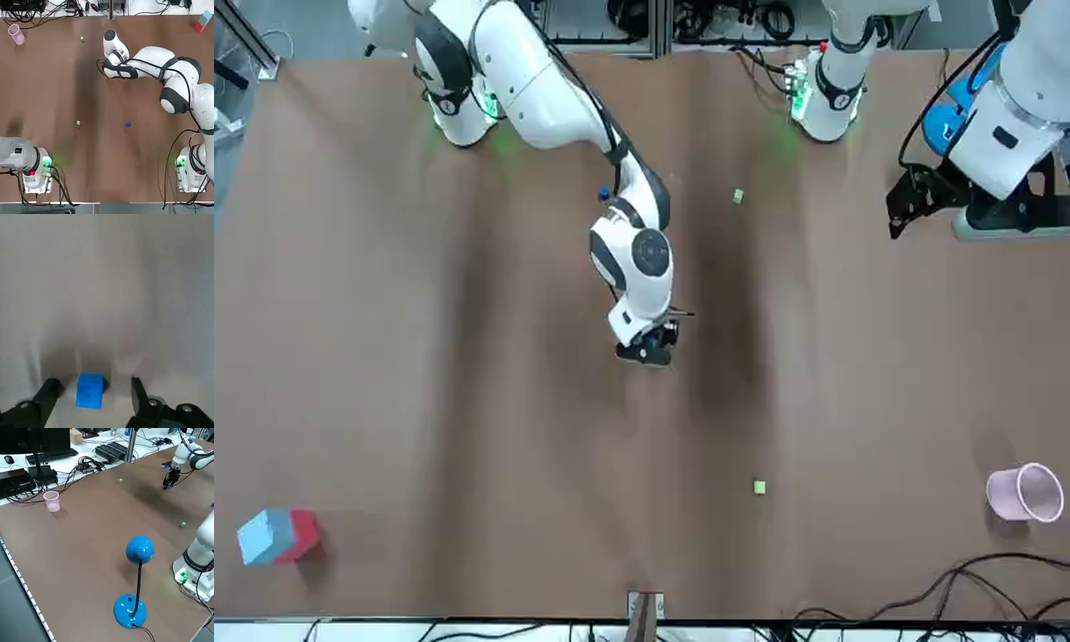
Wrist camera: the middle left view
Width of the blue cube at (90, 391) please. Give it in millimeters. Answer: 20 millimeters
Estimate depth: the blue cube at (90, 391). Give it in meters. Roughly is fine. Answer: 0.13 meters
